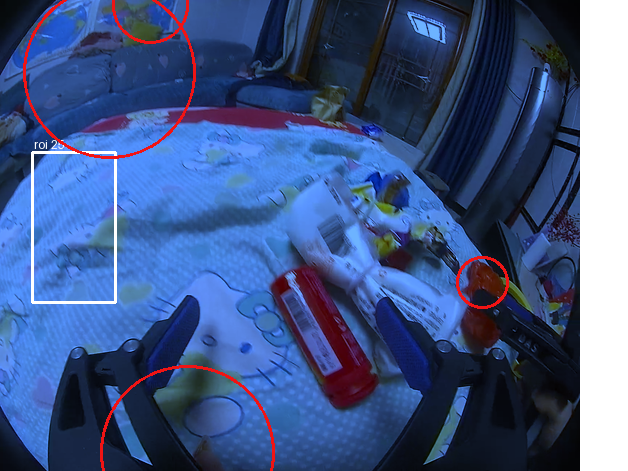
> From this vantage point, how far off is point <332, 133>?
458 millimetres
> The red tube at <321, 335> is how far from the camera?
120 millimetres
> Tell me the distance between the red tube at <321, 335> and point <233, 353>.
55 millimetres
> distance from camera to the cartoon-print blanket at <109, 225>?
150 millimetres
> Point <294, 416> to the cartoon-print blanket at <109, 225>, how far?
205 millimetres
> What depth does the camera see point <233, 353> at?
121 millimetres
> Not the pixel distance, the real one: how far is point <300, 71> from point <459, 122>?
1881 millimetres
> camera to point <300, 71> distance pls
2144 millimetres
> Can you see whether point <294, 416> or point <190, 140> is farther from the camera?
point <190, 140>
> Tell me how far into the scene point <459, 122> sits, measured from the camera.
1309 millimetres
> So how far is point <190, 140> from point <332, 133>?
310 millimetres
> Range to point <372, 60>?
1655 millimetres
